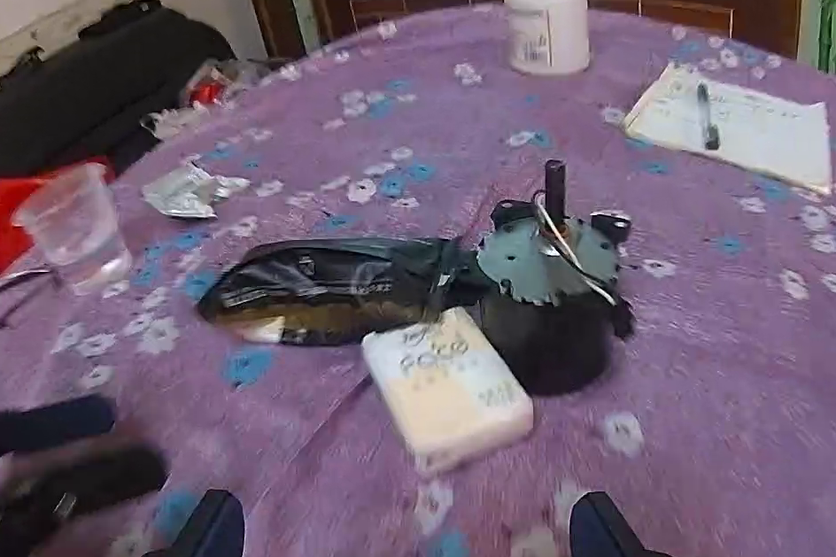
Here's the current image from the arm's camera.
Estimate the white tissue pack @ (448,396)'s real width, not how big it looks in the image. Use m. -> 0.048 metres
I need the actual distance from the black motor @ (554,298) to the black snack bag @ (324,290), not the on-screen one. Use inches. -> 4.5 inches
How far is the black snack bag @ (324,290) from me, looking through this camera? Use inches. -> 10.1 inches
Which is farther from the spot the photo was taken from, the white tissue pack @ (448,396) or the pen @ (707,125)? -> The pen
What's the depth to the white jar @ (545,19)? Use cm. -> 44.3 centimetres
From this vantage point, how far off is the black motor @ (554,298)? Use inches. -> 7.4 inches
